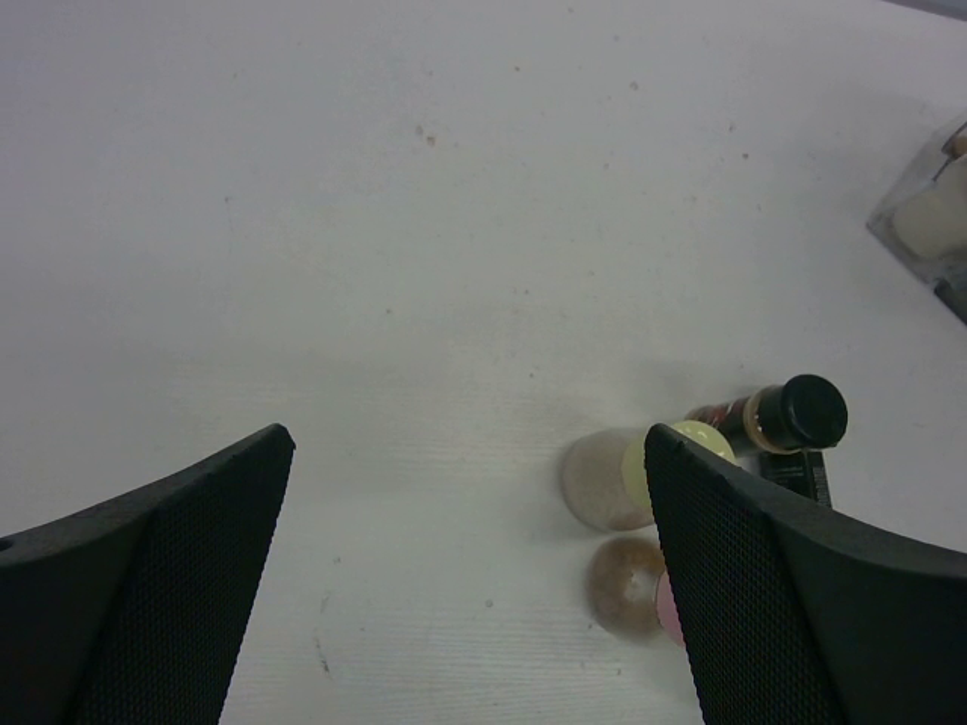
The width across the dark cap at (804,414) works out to 4.5 centimetres.
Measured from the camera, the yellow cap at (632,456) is 29.9 centimetres away.
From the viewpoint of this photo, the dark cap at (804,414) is 31.0 centimetres away.
